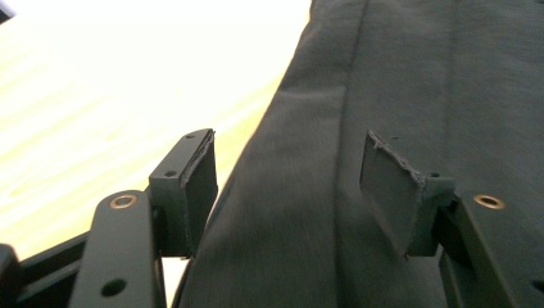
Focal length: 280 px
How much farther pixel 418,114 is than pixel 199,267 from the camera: 1.6in.
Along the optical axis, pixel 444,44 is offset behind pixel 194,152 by 3.5in.
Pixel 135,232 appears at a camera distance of 2.4in.
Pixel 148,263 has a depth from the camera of 2.1in.
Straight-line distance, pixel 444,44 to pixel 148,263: 8.1in.
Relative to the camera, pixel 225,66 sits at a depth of 8.0in.
